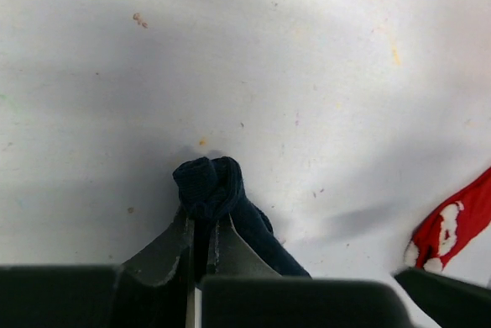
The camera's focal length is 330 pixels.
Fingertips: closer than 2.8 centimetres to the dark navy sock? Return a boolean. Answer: True
